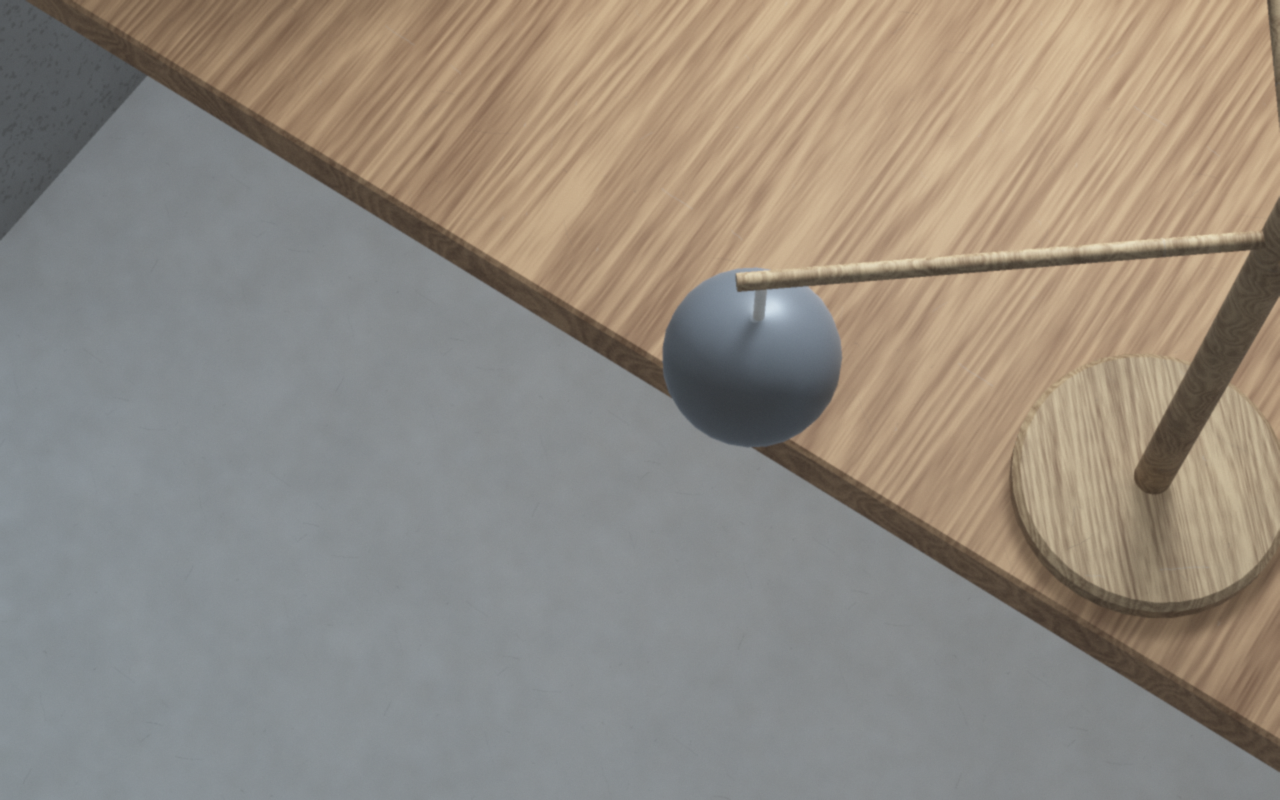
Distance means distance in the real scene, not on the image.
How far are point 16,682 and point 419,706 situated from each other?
31.4cm

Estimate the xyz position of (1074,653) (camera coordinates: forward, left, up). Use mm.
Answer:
(1680, -336, -196)

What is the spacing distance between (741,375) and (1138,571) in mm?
245

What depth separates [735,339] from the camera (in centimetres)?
71.0

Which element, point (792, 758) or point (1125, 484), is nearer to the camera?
point (1125, 484)

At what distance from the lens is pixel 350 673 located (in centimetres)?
168.2

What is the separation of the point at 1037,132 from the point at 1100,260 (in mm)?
289

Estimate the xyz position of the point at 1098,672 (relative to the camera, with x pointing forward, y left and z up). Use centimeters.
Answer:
(167.4, -35.3, -21.0)

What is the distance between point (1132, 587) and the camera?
2.854 ft

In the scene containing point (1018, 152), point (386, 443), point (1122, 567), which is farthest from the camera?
point (386, 443)

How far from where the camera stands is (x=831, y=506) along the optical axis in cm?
173.1

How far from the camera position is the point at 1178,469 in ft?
2.840

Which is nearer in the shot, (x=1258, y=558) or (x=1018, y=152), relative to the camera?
(x=1258, y=558)

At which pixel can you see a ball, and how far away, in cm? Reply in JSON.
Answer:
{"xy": [751, 361], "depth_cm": 70.9}

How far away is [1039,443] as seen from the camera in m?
0.895

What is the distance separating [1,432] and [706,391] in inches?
46.52

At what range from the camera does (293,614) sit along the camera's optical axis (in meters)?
1.702

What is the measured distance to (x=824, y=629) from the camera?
5.547 ft
